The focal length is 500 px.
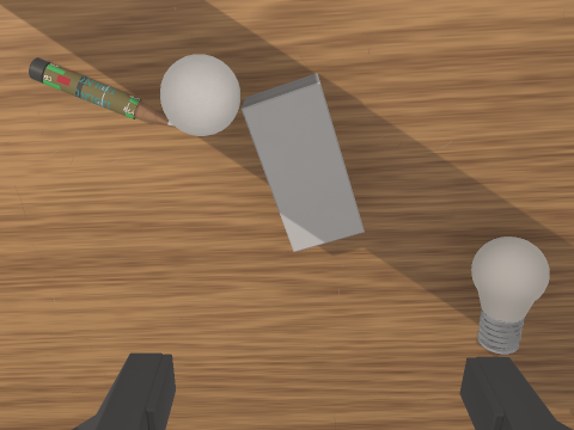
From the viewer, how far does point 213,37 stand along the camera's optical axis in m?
0.275

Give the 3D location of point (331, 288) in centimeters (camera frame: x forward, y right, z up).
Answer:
(34.2, 3.0, -5.0)

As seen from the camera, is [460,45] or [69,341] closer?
[460,45]

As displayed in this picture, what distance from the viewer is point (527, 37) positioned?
0.275m

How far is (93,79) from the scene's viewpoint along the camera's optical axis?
0.284 m

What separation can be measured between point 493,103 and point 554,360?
0.655 feet

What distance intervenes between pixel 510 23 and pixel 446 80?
0.042 meters

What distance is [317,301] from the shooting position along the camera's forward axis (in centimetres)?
34.7

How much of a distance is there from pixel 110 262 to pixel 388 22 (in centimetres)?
23.0

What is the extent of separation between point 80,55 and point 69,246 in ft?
0.413

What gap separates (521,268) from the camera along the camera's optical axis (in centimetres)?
29.0

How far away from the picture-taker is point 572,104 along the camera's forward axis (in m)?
0.290

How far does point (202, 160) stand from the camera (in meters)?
0.304

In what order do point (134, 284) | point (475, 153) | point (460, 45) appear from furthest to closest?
point (134, 284)
point (475, 153)
point (460, 45)

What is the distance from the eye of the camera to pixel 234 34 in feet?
0.899

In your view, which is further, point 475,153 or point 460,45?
point 475,153

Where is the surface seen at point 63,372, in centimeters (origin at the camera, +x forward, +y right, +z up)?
(37.5, -17.0, -12.0)
